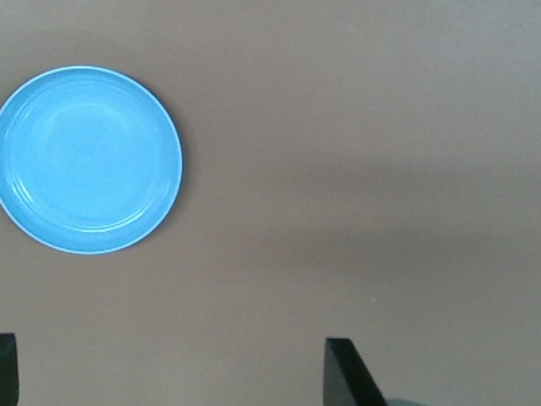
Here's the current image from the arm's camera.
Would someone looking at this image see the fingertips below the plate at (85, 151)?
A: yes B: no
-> A
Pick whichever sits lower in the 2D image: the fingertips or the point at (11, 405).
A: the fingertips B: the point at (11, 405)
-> B
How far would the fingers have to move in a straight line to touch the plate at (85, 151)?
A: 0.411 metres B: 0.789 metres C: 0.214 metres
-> A
